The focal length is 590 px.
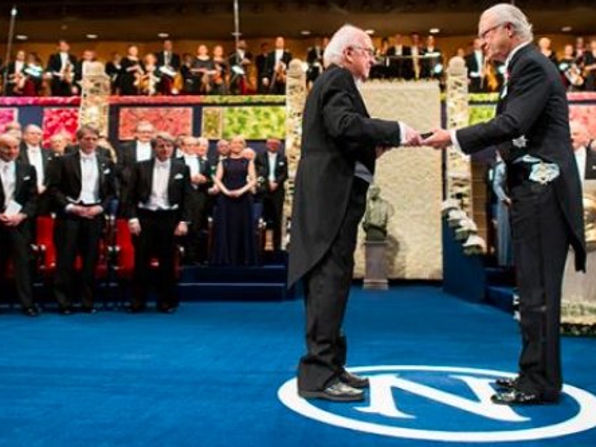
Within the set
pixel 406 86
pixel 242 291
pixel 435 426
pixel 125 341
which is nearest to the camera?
pixel 435 426

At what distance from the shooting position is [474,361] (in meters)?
2.98

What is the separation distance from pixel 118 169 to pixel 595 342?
4.84 metres

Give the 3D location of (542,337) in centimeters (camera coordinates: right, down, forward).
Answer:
(87, 40, 215)

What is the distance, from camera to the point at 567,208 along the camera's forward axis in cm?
218

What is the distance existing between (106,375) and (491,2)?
14511 millimetres

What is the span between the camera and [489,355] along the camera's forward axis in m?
3.19

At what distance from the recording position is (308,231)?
218 centimetres

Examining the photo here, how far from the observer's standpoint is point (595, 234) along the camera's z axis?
4.06 m

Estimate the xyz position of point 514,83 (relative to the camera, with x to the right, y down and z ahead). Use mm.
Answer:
(788, -509, 2202)

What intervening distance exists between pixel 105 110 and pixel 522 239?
10383 millimetres

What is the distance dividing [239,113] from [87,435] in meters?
10.6

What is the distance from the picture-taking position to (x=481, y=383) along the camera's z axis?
96.8 inches

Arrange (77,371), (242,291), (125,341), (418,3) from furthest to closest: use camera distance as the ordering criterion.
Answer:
(418,3) → (242,291) → (125,341) → (77,371)

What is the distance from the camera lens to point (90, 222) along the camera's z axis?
5192 millimetres

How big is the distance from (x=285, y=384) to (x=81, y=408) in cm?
80

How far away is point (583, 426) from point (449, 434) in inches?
17.7

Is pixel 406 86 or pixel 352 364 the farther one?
pixel 406 86

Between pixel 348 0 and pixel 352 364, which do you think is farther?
pixel 348 0

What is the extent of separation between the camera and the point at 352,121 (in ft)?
6.89

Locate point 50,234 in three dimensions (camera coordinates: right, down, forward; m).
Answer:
(-2.38, 0.10, 5.57)

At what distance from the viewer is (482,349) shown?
11.0 ft

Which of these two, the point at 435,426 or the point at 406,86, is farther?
the point at 406,86
